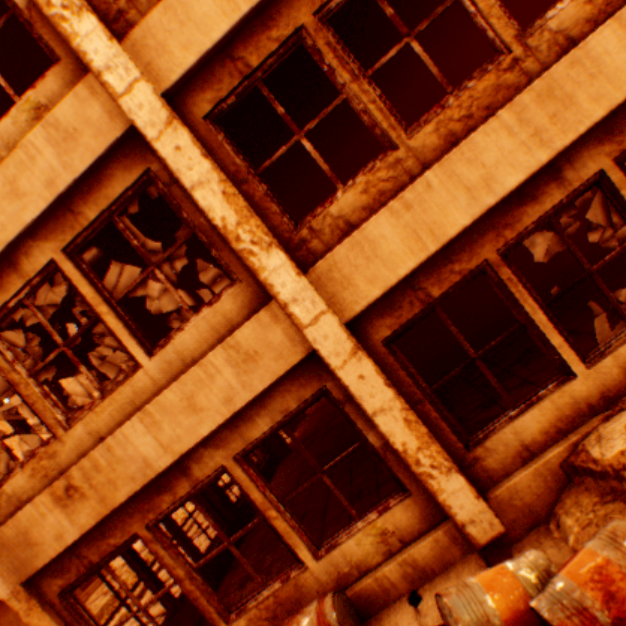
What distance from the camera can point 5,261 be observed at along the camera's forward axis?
218 inches

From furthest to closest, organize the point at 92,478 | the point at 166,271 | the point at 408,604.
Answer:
the point at 166,271, the point at 92,478, the point at 408,604

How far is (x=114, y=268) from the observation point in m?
8.65

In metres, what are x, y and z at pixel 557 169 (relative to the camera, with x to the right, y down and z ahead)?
(2.44, -1.39, 4.96)

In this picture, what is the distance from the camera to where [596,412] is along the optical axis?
4.95 metres

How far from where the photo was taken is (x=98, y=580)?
84.3 ft

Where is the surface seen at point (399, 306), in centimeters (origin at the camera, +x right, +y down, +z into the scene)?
(92, -4, 512)

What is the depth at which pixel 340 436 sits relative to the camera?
40.5 feet

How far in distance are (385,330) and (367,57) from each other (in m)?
5.82

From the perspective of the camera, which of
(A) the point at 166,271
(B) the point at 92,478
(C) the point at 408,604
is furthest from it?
(A) the point at 166,271

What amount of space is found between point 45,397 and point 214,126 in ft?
12.0

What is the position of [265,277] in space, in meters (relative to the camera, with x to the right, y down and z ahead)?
(-0.49, -0.34, 5.05)

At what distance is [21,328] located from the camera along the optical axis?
315 inches

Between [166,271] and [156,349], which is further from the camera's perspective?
[166,271]

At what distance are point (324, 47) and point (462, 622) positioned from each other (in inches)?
210

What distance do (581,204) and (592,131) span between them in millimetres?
8216

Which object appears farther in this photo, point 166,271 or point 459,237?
point 166,271

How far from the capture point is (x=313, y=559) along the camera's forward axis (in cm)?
526

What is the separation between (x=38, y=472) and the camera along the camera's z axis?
556 cm

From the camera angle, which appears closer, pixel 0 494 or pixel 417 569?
pixel 417 569

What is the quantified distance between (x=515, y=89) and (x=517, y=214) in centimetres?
121

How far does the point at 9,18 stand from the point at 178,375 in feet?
13.9

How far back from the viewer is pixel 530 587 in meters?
3.34
